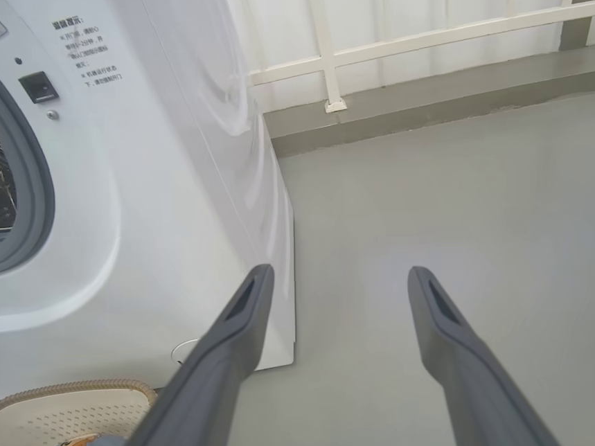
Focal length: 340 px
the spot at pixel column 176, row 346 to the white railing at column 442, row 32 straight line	1039 millimeters
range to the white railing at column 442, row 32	951 millimeters
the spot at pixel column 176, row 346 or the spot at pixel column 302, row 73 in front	The spot at pixel column 176, row 346
